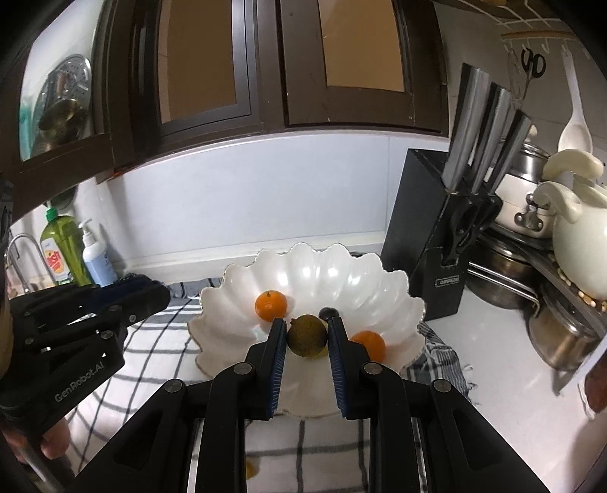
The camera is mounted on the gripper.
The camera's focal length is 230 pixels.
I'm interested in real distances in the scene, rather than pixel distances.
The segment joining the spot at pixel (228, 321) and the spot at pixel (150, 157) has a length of 0.391 m.
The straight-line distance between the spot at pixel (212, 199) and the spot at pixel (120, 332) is 0.330 m.
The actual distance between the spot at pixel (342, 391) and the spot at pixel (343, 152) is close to 0.364 m.
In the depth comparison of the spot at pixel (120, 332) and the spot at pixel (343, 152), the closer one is the spot at pixel (120, 332).
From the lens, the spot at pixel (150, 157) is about 0.384 m away.
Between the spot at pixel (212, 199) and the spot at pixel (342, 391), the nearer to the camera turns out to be the spot at pixel (342, 391).
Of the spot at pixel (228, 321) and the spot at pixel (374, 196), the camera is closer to the spot at pixel (228, 321).
